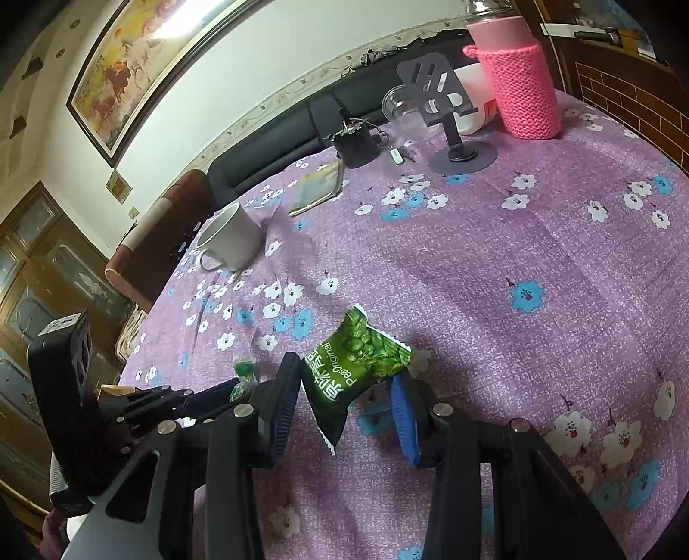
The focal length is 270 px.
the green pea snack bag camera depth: 10.2 centimetres.
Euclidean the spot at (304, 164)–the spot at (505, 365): 49.0 centimetres.
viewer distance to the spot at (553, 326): 11.0 centimetres.
